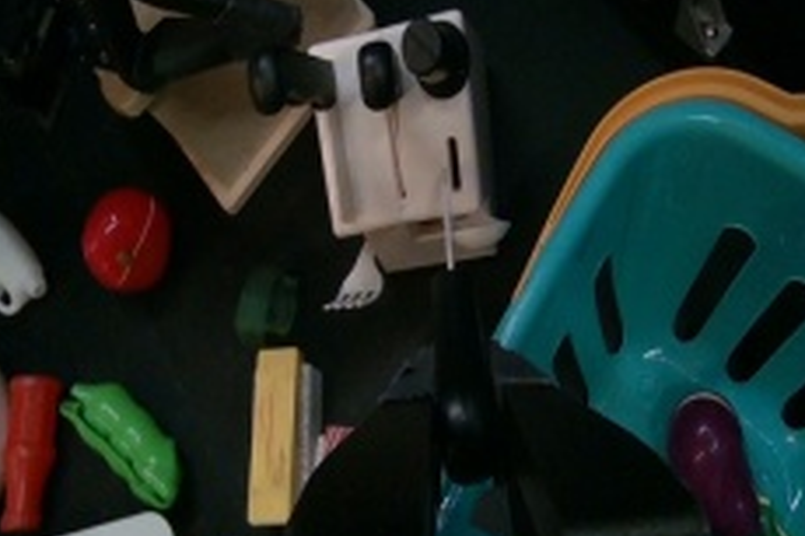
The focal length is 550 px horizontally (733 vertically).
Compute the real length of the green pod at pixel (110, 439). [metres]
0.087 m.
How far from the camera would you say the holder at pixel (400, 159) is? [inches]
9.4 in.
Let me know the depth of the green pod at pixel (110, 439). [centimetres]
33.7 cm.
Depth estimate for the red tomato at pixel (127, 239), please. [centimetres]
34.7 cm.
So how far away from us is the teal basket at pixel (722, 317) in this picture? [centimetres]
27.6 cm.
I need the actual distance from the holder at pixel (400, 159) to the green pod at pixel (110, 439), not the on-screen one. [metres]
0.237 m.
